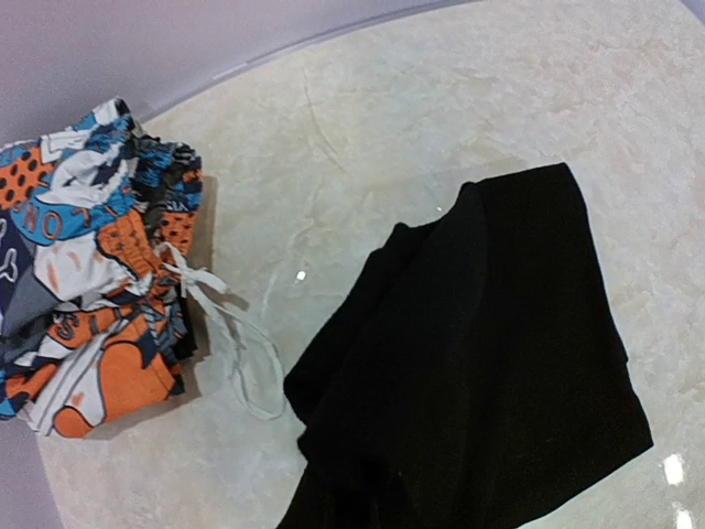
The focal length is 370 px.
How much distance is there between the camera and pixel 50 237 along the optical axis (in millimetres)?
208

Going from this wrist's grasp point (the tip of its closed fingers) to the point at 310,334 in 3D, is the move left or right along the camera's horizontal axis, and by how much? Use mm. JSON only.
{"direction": "left", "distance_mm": 31}

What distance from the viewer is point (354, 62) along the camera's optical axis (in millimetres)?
362

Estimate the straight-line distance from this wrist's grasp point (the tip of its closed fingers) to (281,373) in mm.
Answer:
198

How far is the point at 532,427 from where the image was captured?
23.2 cm

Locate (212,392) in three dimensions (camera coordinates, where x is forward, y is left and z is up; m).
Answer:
(0.282, 0.114, -0.111)

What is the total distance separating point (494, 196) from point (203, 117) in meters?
0.30

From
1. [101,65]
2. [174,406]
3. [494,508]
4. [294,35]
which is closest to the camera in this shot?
[494,508]

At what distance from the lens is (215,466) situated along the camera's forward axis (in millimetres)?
264

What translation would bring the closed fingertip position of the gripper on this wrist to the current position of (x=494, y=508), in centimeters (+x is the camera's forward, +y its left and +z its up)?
(12.4, -10.4, -12.8)

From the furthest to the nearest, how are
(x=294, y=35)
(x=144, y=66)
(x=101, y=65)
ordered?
(x=294, y=35) → (x=144, y=66) → (x=101, y=65)

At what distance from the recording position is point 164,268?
0.24 m

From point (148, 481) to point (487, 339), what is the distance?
12.35 inches

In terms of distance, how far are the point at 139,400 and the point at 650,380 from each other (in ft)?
1.38

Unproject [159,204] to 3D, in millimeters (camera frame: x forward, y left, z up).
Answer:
(281, 158, 45)

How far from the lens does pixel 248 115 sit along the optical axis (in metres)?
0.36

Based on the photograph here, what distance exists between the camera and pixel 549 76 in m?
0.33

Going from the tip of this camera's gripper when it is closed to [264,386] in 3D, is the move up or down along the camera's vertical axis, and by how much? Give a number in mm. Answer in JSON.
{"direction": "down", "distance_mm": 48}

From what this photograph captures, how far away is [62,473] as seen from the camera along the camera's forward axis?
27.1 centimetres

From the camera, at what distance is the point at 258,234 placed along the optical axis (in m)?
0.32

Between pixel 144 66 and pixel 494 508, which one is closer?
pixel 494 508

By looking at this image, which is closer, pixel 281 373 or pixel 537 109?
pixel 281 373

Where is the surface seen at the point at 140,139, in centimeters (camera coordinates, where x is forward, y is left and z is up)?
(29.0, 18.8, 10.7)

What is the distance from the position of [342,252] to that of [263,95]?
0.645 feet

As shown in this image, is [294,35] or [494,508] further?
[294,35]

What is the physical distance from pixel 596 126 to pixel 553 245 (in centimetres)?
15.7

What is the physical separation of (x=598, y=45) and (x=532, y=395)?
0.41m
